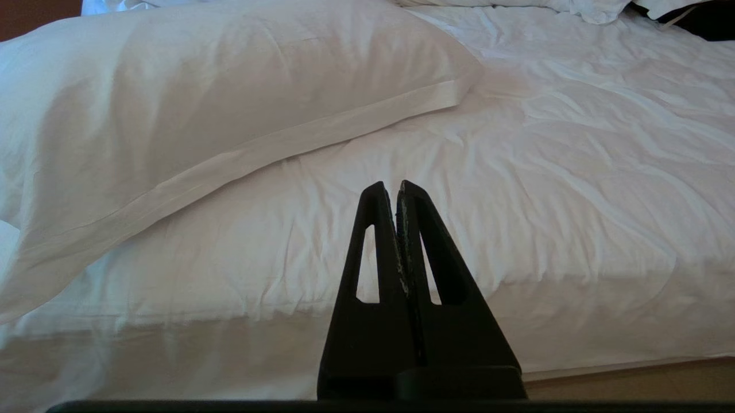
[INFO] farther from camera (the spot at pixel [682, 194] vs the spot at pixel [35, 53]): spot at pixel [682, 194]
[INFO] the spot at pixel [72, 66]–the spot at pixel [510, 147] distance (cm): 60
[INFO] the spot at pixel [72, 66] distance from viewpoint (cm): 41
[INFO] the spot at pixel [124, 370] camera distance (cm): 43
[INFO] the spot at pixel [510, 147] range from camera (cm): 61
